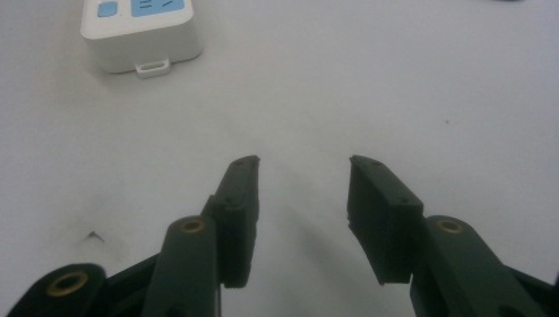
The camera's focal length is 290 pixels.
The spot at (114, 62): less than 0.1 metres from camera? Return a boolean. false
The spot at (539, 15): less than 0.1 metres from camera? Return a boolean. false
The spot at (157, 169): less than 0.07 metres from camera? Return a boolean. false
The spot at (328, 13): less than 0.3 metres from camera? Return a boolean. true
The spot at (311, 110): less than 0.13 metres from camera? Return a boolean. false
